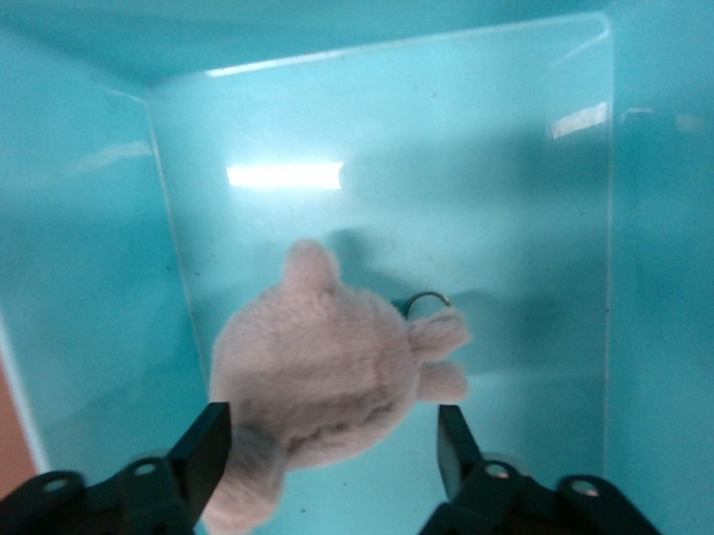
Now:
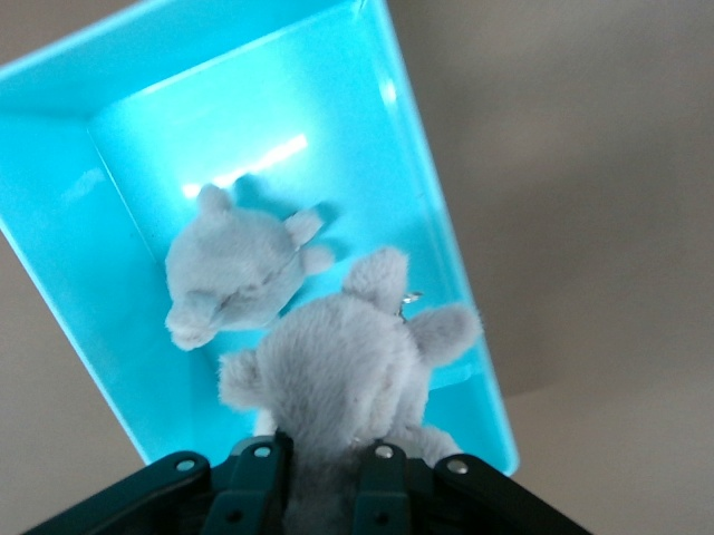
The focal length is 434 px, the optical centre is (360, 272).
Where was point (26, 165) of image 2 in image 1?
[37, 134]
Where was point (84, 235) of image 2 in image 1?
[100, 265]
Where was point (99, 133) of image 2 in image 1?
[162, 110]
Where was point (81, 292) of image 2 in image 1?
[73, 365]
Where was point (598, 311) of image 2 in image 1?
out of view
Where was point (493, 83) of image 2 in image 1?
out of view
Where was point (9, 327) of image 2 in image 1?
out of view
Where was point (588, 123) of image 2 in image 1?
out of view
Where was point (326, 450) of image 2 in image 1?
moved
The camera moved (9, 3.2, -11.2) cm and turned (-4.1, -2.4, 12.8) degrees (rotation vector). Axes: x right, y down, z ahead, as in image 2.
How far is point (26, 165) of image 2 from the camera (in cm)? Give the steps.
In image 1: (37, 134)
Lens distortion: small
Without the rotation = (37, 134) rotated by (4.1, 2.4, -12.8) degrees = (33, 177)
Parallax in y = 177 - 165 = 12 px
Pixels from centre = 177 - 272 = -95 px
Depth = (focal length × move down - pixels from centre × move ahead) / parallax = (434 × 3.2 - (-95) × (-11.2)) / 12 = (1388.8 - 1064) / 12 = 324.8 / 12 = 27.1 cm
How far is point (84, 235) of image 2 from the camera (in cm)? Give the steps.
In image 1: (100, 265)
Lens distortion: small
Without the rotation = (100, 265) rotated by (4.1, 2.4, -12.8) degrees = (126, 289)
Parallax in y = 289 - 235 = 54 px
Pixels from centre = 289 - 272 = 17 px
Depth = (focal length × move down - pixels from centre × move ahead) / parallax = (434 × 3.2 - 17 × (-11.2)) / 54 = (1388.8 - (-190.4)) / 54 = 1579.2 / 54 = 29.2 cm
